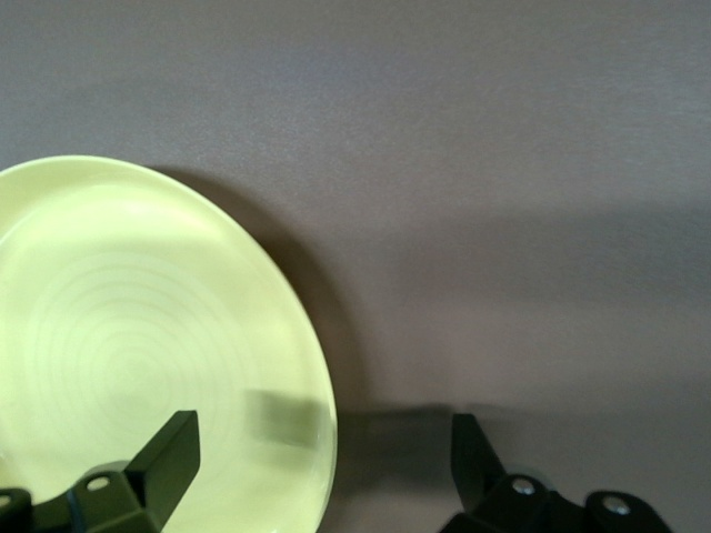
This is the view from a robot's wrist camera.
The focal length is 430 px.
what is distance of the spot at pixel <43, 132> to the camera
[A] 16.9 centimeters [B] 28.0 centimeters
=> [A]
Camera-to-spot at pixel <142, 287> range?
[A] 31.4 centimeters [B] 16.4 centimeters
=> [B]
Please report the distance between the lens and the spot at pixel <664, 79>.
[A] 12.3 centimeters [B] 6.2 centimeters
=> [A]
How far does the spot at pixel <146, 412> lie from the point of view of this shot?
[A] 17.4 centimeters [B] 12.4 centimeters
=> [A]
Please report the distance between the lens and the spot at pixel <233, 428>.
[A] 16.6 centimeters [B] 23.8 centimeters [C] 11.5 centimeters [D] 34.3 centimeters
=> [A]
